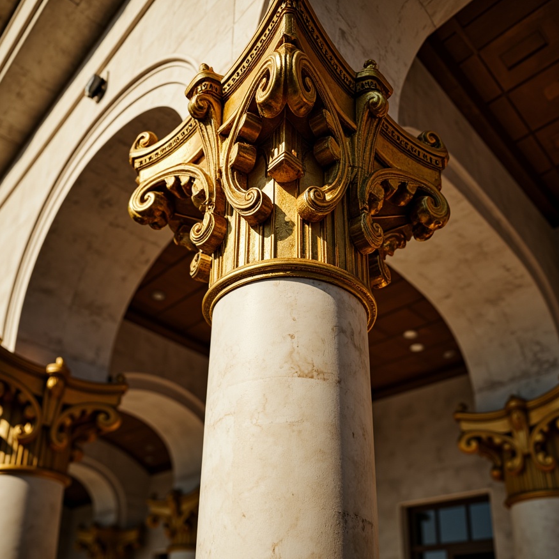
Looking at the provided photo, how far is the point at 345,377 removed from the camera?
249 cm

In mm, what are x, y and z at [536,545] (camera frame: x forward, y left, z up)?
(5602, -2187, -2257)

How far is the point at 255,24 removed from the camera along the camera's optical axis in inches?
145

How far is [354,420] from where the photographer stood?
2.45 meters

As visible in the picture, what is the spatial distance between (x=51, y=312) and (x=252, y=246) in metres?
3.55

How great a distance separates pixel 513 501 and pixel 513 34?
4083 mm

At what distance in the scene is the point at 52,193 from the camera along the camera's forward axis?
5.97 meters

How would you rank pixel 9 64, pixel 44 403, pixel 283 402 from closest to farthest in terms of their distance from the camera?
pixel 283 402 < pixel 44 403 < pixel 9 64

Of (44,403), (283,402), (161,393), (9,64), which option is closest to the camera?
(283,402)

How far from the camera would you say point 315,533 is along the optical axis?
84.3 inches

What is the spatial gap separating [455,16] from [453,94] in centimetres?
79

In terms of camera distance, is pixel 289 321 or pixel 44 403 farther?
pixel 44 403

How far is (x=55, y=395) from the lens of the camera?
529 centimetres

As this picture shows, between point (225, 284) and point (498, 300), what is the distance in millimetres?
4530

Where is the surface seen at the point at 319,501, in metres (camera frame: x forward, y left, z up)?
(2.20, -0.13, -0.74)

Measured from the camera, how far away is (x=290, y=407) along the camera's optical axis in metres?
2.36

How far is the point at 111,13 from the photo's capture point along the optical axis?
6003 millimetres

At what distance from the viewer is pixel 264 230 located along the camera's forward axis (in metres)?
2.81

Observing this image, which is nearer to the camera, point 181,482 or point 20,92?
point 20,92

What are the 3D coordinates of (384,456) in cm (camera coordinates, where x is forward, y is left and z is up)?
(1016, -161, -271)

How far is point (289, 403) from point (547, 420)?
435 centimetres

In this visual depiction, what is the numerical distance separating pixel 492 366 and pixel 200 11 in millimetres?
4398

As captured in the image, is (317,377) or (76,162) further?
(76,162)
